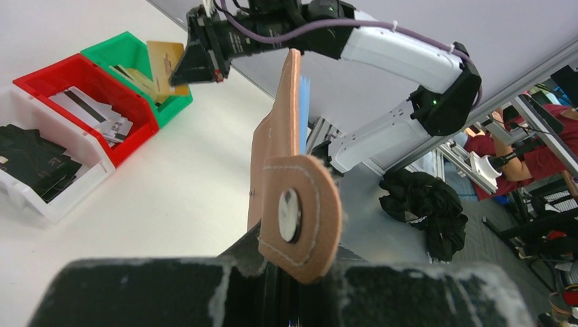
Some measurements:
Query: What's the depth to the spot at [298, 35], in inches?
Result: approximately 15.9 inches
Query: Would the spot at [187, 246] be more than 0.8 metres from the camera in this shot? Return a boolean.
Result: false
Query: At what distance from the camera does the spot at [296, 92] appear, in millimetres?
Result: approximately 103 millimetres
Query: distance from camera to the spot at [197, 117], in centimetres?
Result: approximately 68.2 centimetres
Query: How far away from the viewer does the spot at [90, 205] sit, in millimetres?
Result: approximately 471 millimetres
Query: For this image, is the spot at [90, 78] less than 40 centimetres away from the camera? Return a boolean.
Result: false
